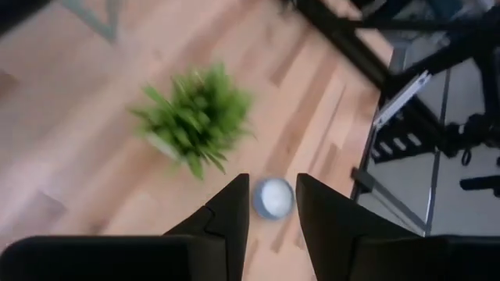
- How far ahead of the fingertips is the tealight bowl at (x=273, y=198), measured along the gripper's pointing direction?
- Roughly 22.5 cm
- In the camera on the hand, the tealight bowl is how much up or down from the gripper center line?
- Down 14.8 cm
